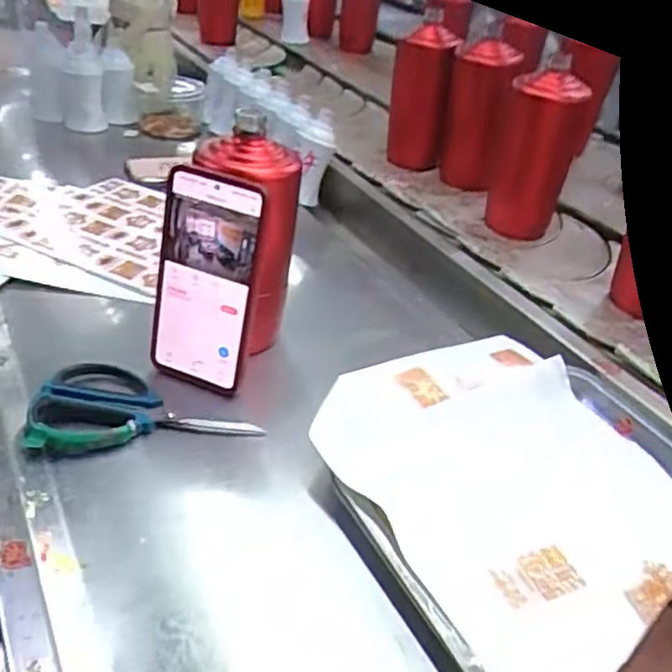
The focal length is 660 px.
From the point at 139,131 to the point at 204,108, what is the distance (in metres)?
0.11

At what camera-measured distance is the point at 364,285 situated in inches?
31.62

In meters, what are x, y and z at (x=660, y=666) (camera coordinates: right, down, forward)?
(0.116, 0.118, 0.234)

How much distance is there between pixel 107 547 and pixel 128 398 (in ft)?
0.42

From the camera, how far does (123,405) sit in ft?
1.61

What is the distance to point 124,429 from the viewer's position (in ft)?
1.53

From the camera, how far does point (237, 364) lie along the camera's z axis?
0.51m

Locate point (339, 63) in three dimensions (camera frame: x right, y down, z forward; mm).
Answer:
(10, -701, 1684)

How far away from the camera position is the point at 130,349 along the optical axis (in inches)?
25.48

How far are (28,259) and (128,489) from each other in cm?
33.3

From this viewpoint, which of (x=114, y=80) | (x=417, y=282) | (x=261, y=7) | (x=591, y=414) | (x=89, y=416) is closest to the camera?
(x=89, y=416)

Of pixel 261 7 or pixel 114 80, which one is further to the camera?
pixel 261 7

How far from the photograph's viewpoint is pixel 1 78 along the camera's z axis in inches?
45.96

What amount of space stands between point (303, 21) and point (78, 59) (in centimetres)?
79.8

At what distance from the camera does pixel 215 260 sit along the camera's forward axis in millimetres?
495

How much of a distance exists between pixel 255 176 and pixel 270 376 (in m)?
0.21

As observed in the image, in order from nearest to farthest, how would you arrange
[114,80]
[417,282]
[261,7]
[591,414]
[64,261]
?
[591,414]
[64,261]
[417,282]
[114,80]
[261,7]

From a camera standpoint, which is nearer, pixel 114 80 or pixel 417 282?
pixel 417 282

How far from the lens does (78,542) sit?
0.40 m

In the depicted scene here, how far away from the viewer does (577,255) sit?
2.561 ft

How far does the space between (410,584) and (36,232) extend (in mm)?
547

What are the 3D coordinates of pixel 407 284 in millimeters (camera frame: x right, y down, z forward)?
(83, -60, 763)

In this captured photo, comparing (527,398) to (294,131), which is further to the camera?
(294,131)
